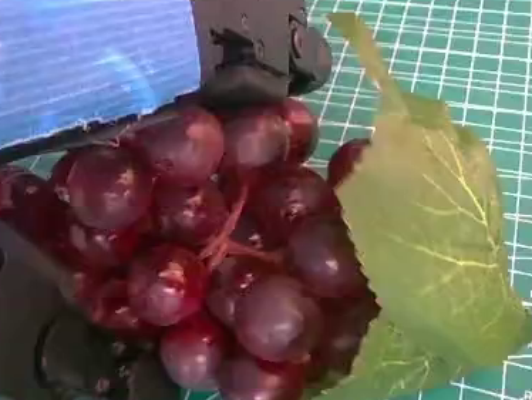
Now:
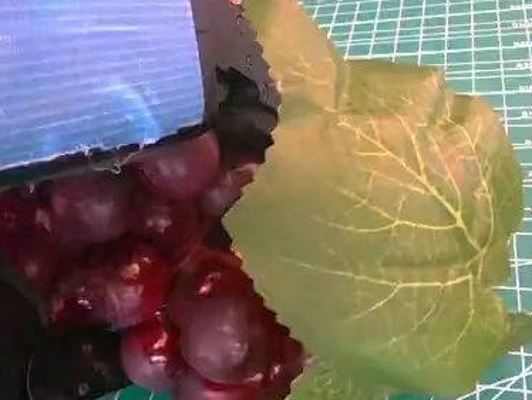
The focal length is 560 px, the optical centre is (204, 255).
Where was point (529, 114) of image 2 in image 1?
out of view
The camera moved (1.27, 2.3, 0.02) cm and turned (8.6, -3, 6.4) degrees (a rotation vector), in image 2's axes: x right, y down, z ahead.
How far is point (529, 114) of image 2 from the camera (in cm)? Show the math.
Same point in image 1: out of view, so can't triangulate
Depth ~ 17.9 cm
